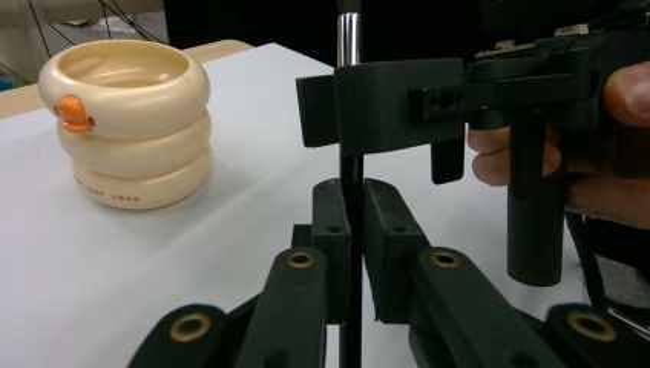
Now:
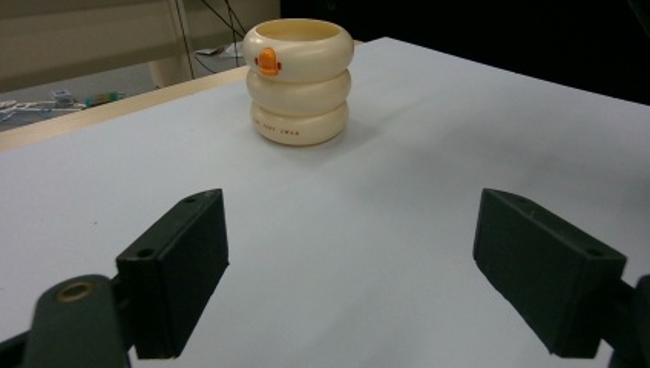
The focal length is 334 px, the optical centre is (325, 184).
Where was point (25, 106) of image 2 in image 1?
out of view
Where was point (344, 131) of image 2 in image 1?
[207, 181]
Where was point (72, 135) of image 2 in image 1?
out of view
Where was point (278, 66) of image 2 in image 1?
[90, 122]
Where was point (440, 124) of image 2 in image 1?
[322, 166]
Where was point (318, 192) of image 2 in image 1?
[160, 284]
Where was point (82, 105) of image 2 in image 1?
out of view
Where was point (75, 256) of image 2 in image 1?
out of view
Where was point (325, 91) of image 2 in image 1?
[169, 147]
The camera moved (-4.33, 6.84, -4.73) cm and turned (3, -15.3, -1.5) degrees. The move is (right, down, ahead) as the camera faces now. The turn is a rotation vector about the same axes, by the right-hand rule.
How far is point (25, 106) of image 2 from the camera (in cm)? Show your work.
Same point in image 1: out of view, so can't triangulate
Depth by eye ~ 178.0 cm
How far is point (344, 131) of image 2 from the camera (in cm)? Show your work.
Same point in image 1: (207, 181)
Lens distortion: small
Corrected for the turn = (207, 181) rotated by (-3, 15.3, 1.5) degrees = (301, 196)
Disparity in y = 196 - 131 = 65 px
Pixels from centre = 196 - 184 = 12 px
Depth = (focal length * move down - pixels from centre * move ahead) / disparity = (334 * 6.84 - 12 * (-4.73)) / 65 = (2284.56 - (-56.76)) / 65 = 2341.32 / 65 = 36.0 cm
